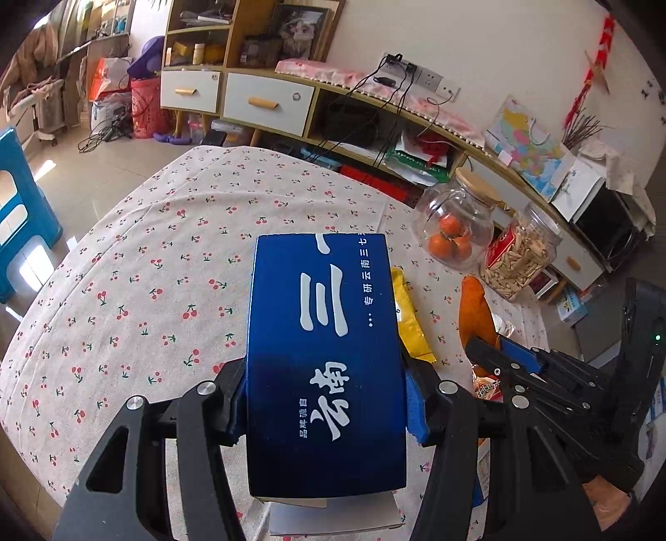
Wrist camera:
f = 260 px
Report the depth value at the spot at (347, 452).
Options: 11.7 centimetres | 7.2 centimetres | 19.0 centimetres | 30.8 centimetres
7.2 centimetres
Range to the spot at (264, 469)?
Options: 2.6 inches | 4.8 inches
2.6 inches
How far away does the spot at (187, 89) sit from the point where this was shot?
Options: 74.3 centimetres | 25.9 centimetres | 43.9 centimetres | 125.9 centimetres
74.3 centimetres
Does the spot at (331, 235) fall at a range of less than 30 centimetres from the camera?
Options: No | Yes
Yes
